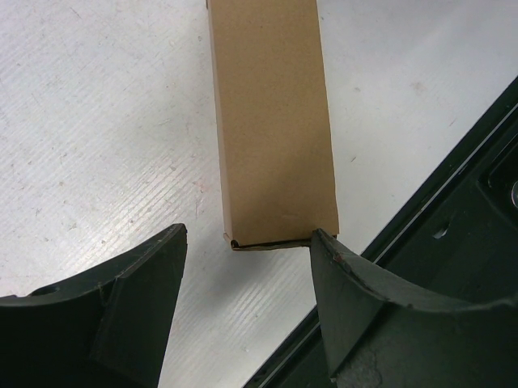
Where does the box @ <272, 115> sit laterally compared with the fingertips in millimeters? Right: 12 millimetres.
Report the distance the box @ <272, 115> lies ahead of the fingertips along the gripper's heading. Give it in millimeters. Approx. 49 millimetres.
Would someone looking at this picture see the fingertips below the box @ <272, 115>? Yes.
